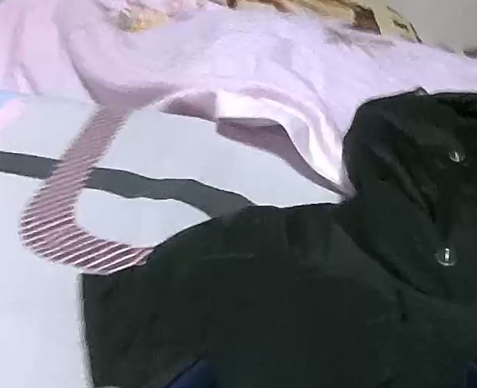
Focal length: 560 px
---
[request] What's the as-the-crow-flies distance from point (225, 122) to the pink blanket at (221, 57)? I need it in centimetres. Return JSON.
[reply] {"estimate_cm": 22.1}
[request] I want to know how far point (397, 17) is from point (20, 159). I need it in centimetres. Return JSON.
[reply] {"estimate_cm": 126.2}
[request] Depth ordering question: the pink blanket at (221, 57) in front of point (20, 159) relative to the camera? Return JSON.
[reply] {"estimate": false}
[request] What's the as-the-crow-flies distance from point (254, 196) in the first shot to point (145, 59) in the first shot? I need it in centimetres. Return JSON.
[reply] {"estimate_cm": 40.6}
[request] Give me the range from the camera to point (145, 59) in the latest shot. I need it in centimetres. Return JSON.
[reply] {"estimate_cm": 70.5}
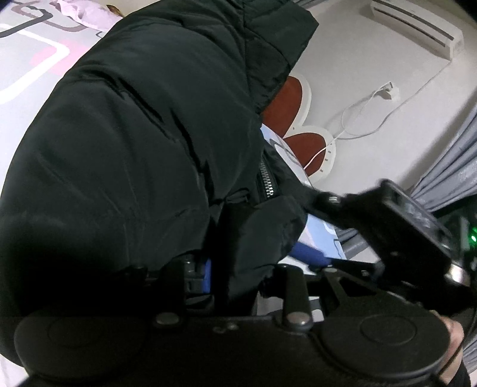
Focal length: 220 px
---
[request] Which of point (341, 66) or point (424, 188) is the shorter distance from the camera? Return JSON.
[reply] {"estimate": "point (424, 188)"}
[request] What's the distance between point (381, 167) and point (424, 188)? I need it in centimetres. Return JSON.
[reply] {"estimate_cm": 31.5}
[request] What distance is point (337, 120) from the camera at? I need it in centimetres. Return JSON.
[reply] {"estimate_cm": 127.3}
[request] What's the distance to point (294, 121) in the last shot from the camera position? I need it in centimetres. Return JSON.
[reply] {"estimate_cm": 139.6}
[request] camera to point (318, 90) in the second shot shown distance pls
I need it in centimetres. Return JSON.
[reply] {"estimate_cm": 139.1}
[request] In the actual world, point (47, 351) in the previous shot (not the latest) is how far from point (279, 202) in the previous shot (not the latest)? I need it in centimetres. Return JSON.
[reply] {"estimate_cm": 17.9}
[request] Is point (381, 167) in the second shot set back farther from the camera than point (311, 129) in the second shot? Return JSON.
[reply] {"estimate": false}
